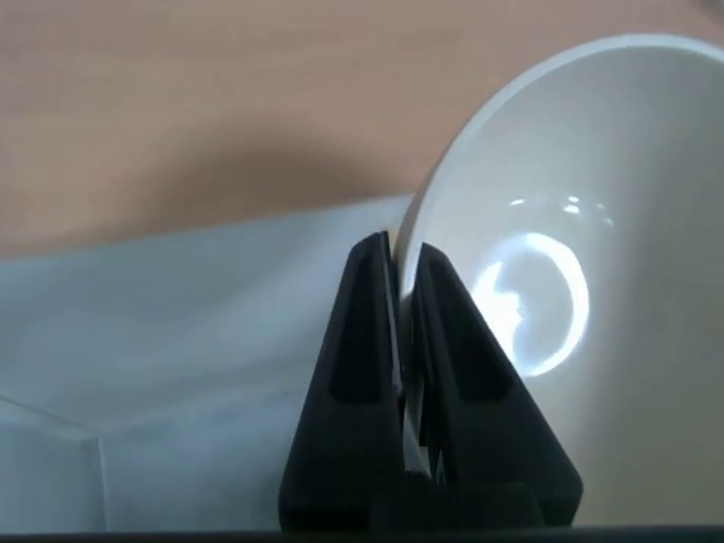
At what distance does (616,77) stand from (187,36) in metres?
0.283

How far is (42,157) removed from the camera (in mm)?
279

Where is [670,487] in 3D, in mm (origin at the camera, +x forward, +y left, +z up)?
(155, -98, -69)

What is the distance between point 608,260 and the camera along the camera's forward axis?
177mm

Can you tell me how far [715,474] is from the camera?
152 millimetres

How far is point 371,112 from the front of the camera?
0.323 meters

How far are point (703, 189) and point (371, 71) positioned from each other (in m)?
0.230

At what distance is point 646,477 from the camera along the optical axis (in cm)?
16.0

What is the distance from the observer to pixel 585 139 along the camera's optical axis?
0.153 metres

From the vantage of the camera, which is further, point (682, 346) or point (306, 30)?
point (306, 30)

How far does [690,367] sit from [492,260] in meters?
0.078

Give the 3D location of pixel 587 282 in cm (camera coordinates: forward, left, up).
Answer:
(18.0, -8.2, -0.4)

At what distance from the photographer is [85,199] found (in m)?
0.275

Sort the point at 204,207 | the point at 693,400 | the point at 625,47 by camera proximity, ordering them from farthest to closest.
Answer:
1. the point at 204,207
2. the point at 693,400
3. the point at 625,47

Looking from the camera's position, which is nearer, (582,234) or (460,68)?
(582,234)

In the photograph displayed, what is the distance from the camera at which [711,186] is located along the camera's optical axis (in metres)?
0.156

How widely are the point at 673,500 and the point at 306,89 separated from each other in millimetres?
288

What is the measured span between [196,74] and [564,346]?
0.272 metres

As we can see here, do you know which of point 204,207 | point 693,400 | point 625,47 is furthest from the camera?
point 204,207

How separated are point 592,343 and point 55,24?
354 millimetres

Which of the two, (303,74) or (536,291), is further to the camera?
(303,74)

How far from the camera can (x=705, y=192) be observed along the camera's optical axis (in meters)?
0.157

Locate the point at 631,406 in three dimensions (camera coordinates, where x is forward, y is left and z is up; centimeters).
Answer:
(17.4, -9.6, -4.8)
